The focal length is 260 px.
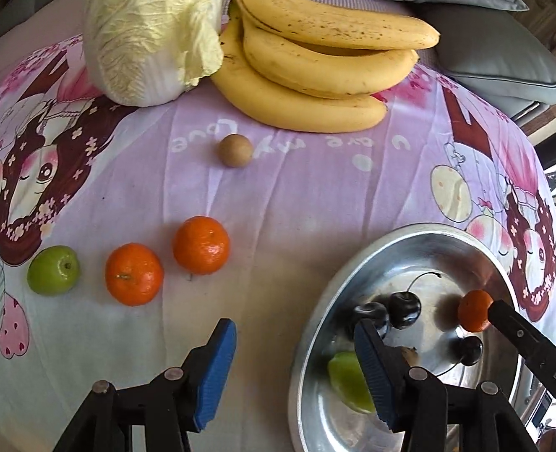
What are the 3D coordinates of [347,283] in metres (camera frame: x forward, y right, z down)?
(0.146, 0.041, 0.034)

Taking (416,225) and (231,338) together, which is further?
(416,225)

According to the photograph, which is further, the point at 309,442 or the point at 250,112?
the point at 250,112

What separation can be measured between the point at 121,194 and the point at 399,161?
0.24 meters

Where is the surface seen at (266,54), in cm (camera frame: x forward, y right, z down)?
(15.8, -1.0, -12.6)

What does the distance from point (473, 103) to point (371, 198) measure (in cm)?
30.0

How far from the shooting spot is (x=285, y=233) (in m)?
0.18

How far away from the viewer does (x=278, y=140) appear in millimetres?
206

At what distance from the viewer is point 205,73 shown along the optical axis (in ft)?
0.44

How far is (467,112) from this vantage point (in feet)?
0.88

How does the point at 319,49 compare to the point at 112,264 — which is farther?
the point at 319,49

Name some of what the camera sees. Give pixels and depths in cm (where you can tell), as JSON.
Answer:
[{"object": "brown fruit", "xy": [410, 353]}, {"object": "steel bowl", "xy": [316, 424], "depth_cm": 13.2}, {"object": "green fruit", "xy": [347, 383], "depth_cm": 13.2}]

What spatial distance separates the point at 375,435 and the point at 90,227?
27.9cm

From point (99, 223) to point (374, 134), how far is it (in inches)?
9.86

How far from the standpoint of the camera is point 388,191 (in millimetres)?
197

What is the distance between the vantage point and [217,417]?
5.29 inches

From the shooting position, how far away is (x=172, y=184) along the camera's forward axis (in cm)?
17.9

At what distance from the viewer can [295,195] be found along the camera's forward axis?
0.19 m
